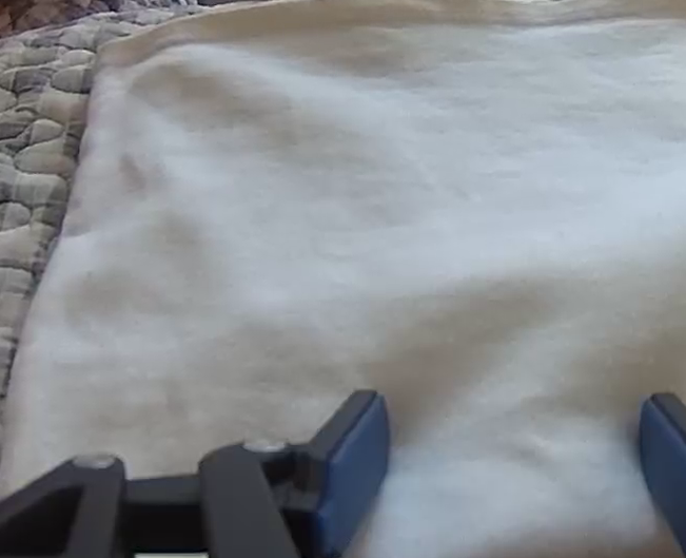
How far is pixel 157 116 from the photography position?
0.835ft

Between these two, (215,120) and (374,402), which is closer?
(374,402)

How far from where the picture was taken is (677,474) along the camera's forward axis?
11.4cm

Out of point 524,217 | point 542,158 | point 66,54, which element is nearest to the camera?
point 524,217

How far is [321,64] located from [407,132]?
1.94 inches

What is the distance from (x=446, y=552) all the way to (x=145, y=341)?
8.9 centimetres

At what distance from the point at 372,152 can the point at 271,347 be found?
7.8cm

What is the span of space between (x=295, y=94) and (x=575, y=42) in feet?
0.364

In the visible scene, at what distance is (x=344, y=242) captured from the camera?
0.676 feet

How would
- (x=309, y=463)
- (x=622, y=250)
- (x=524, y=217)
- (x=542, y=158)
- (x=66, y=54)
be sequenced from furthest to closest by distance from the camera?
(x=66, y=54) → (x=542, y=158) → (x=524, y=217) → (x=622, y=250) → (x=309, y=463)

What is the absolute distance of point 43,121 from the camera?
0.921ft

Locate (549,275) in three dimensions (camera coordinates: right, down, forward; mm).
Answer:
(49, -1, 183)

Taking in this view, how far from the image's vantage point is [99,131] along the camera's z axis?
0.825 ft

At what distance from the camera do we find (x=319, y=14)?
283 millimetres

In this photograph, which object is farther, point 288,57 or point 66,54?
point 66,54

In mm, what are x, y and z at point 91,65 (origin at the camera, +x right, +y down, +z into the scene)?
(-106, -84, 304)

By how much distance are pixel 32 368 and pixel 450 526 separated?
102mm

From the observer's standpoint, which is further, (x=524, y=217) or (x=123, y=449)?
(x=524, y=217)

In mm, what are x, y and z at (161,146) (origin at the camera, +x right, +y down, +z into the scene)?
(-58, -40, 240)

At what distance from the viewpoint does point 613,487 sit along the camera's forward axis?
14.1 centimetres

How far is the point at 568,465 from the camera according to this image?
0.489ft

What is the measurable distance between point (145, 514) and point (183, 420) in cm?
7.3

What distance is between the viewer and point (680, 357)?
162 millimetres
